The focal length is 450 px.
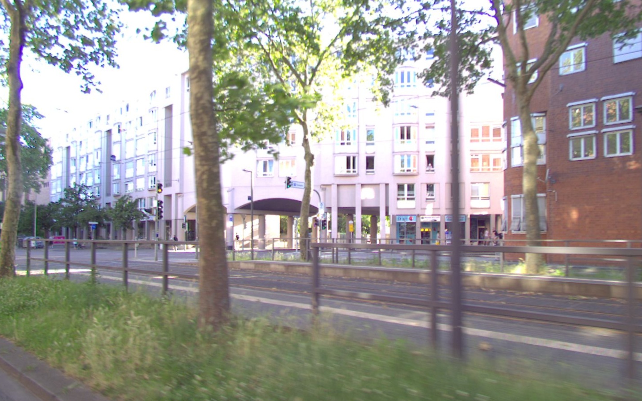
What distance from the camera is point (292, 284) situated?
1310 cm

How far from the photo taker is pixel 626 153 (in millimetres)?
23995

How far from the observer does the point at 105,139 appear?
6966cm

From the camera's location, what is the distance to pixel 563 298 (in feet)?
32.6

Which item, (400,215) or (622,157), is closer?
(622,157)

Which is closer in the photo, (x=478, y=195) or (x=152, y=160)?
(x=478, y=195)

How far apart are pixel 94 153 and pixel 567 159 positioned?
6781 centimetres

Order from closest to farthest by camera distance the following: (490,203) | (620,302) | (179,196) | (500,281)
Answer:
(620,302) → (500,281) → (490,203) → (179,196)

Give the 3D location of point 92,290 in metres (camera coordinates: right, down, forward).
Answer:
(-4.27, 1.64, 8.37)

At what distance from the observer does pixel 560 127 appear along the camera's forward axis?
86.4 ft

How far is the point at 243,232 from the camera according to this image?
195 ft

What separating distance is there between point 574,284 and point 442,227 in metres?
32.3

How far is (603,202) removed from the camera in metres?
24.5

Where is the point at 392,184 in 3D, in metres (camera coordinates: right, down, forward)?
(6.99, -1.54, 43.49)

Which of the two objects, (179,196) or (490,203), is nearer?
(490,203)

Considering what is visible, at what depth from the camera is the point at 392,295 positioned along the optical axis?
10.4 m

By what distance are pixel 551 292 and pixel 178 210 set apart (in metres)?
48.0

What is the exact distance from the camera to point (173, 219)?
5385 centimetres

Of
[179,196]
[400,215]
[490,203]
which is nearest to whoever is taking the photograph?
[490,203]

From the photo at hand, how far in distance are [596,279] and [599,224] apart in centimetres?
1639

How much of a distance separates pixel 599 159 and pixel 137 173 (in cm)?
5469

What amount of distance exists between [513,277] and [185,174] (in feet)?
155

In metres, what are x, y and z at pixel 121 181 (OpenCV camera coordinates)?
(-28.53, -2.51, 64.68)
